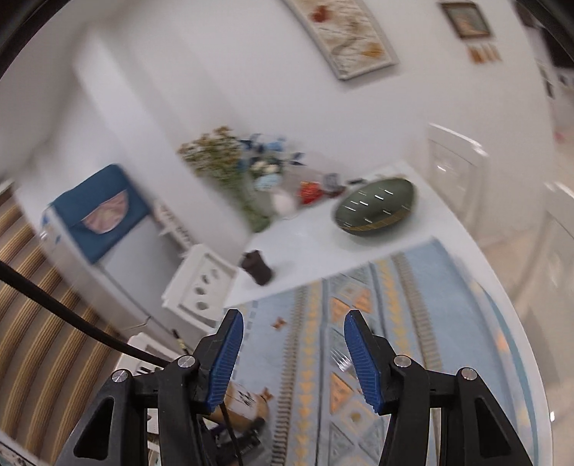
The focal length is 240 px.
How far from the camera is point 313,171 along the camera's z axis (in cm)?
103.3

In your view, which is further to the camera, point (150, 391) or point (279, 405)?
point (279, 405)

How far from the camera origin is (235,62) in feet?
2.605

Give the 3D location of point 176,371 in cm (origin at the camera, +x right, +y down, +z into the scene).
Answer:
(-3.9, 4.8, 6.6)

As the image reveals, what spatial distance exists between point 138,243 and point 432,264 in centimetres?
133.0

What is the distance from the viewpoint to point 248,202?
3.515ft

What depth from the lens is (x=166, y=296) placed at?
699 mm

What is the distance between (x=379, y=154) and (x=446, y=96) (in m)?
0.450

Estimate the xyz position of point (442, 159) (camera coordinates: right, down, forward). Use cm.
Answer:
(54.6, -27.5, 67.3)

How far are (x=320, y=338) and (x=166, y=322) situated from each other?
1002 mm

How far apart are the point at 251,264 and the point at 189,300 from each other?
0.295 m

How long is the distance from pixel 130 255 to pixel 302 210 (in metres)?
0.925

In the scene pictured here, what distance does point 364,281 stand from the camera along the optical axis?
1.736 feet

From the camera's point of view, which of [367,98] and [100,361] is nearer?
[367,98]

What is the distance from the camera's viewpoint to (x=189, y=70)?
0.816m

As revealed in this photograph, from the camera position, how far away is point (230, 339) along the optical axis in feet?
0.303

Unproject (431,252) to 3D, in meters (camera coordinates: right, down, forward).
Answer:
(0.335, 0.039, 0.469)

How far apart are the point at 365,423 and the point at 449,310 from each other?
24.5 centimetres

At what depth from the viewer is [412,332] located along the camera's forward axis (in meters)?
0.348

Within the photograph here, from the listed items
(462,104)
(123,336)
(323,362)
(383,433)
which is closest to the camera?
(383,433)

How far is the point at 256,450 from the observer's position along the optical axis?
0.963 feet

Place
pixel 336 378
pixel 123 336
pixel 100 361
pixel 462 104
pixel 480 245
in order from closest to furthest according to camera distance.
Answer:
pixel 336 378 < pixel 480 245 < pixel 462 104 < pixel 100 361 < pixel 123 336

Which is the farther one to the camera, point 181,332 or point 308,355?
point 181,332
